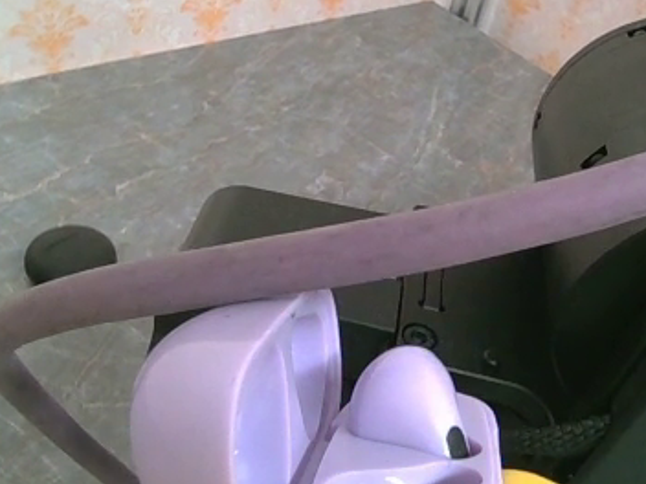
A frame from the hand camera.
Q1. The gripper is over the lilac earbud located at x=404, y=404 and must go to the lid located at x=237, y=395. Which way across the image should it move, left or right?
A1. left

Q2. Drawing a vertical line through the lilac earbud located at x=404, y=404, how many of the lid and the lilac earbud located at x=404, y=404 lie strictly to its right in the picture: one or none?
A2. none

